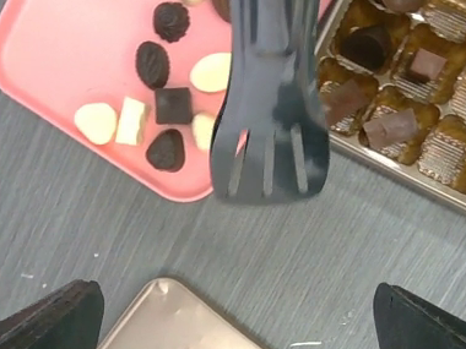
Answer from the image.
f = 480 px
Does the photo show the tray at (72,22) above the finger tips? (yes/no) Yes
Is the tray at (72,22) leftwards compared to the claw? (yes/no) Yes
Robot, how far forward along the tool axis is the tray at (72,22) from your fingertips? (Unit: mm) 290 mm
